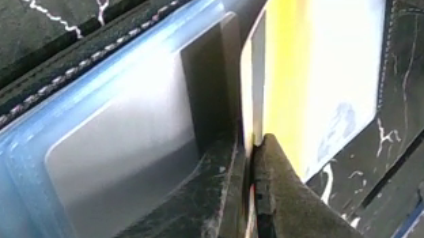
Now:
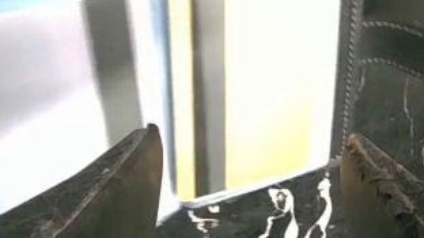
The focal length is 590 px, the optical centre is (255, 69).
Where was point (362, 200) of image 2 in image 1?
on the gripper
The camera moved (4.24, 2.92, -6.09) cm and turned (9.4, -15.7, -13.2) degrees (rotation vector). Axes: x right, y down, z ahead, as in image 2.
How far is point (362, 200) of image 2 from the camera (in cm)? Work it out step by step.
Match in image 1: it moves with the camera, so can't triangulate
Depth by eye ≈ 11.5 cm
